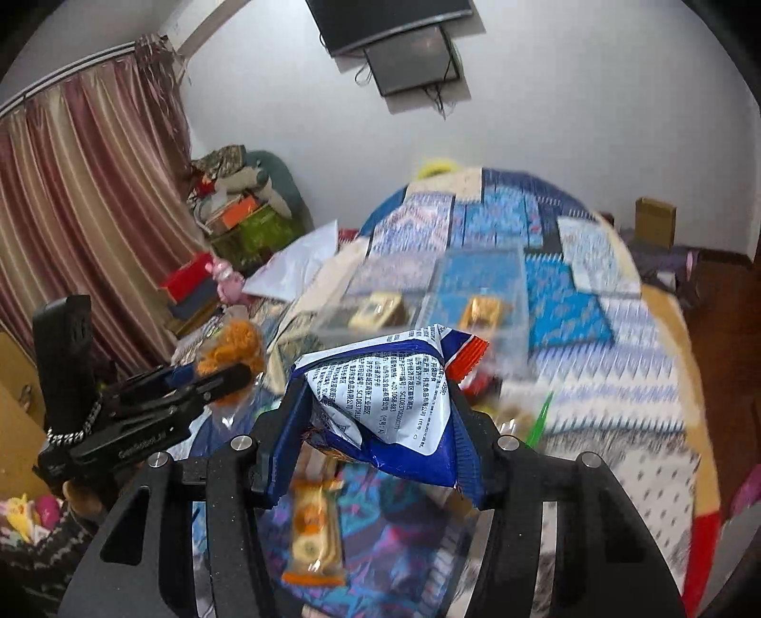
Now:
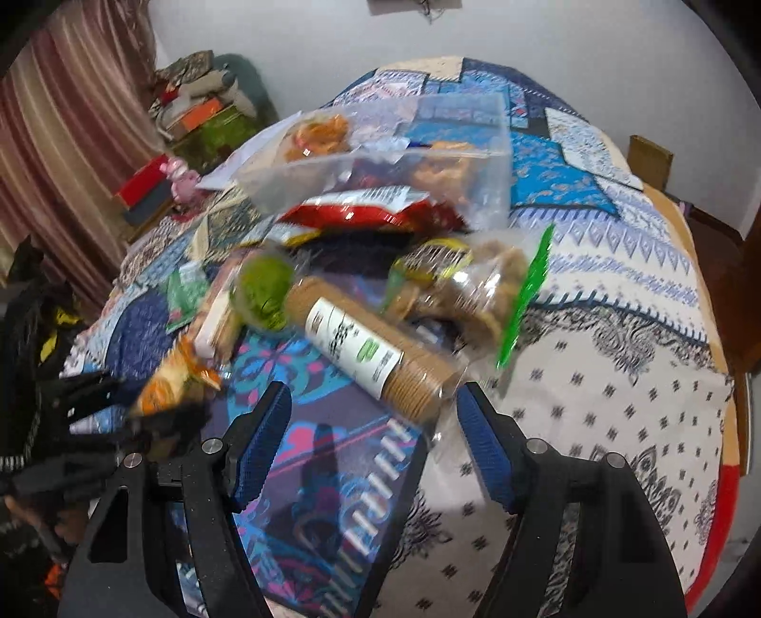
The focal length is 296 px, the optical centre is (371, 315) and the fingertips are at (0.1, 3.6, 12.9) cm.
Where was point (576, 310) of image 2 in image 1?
[571, 434]
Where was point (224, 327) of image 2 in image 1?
[327, 461]
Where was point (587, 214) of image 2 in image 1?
[588, 347]
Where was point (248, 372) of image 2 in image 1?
[349, 490]
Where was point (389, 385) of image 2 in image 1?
[450, 499]
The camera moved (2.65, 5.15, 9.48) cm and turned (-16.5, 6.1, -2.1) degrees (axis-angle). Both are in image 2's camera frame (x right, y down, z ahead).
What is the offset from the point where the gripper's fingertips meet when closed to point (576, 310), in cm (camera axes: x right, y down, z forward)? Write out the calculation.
In image 1: (571, 434)
Lens distortion: too large to triangulate
Depth by eye ~ 14.5 cm
Right of the camera ~ 12.2 cm
Down from the camera ~ -0.3 cm
From the fingertips = (right, down, depth) - fingertips = (12.2, -0.3, 14.5) - (0.1, 3.6, 12.9) = (12.1, -3.9, 1.6) cm
Between the fingers? no
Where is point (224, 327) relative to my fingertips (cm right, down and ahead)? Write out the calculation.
In image 1: (327, 461)
Lens distortion: too large to triangulate
Depth by eye ~ 18.8 cm
Right of the camera ~ -10.3 cm
Down from the camera ~ 0.8 cm
From the fingertips = (right, down, depth) - fingertips = (-10.3, 0.8, 18.8) - (0.1, 3.6, 12.9) = (-10.4, -2.8, 5.9) cm
Between the fingers? no
